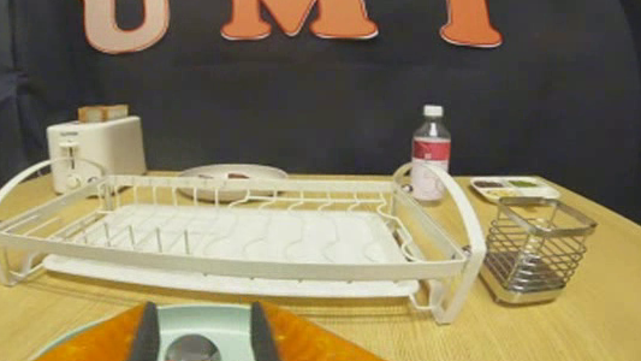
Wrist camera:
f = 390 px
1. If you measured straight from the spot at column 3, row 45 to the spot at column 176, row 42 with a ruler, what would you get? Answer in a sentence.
Measured point to point, the spot at column 3, row 45 and the spot at column 176, row 42 are 21.2 in apart.
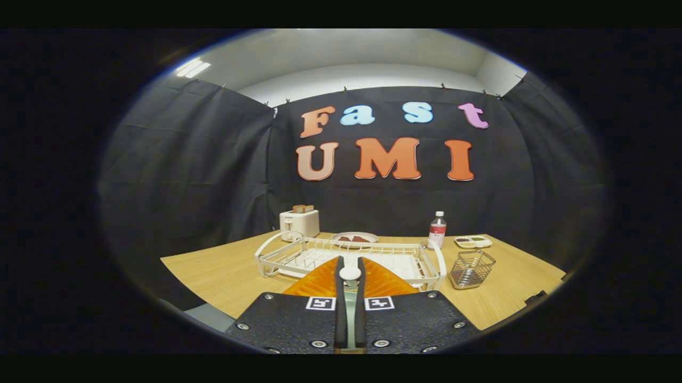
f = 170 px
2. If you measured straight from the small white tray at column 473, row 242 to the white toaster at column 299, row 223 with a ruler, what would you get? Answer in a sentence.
Measured point to point, the small white tray at column 473, row 242 and the white toaster at column 299, row 223 are 29.6 in apart.
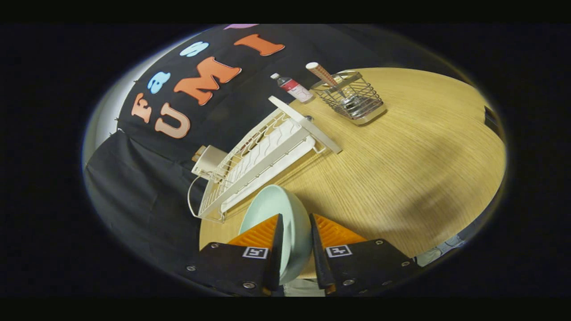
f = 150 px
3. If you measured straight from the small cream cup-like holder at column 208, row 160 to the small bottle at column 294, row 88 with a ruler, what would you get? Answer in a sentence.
Measured point to point, the small cream cup-like holder at column 208, row 160 and the small bottle at column 294, row 88 are 20.6 in apart.
